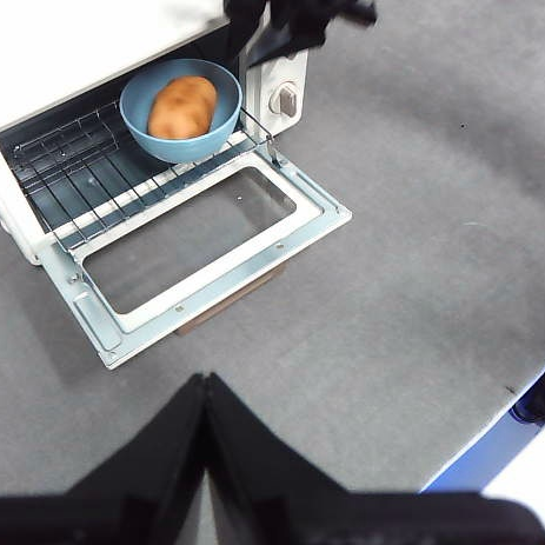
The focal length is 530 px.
Question: Would taping a card over the right half of the image leave the potato mostly uncovered?
Answer: yes

Question: Counting pixel columns from the left edge, does the potato come after the middle column?
Answer: no

